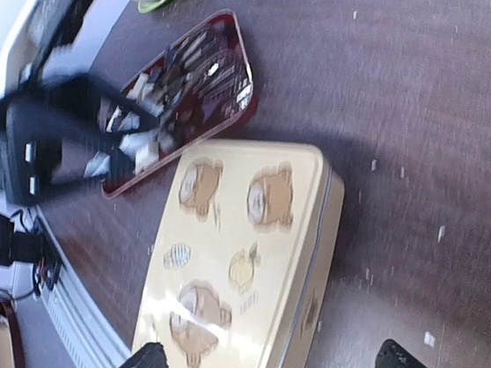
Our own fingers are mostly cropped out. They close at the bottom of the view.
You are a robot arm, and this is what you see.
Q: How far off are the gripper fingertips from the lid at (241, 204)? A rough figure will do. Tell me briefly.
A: Estimated at 11cm.
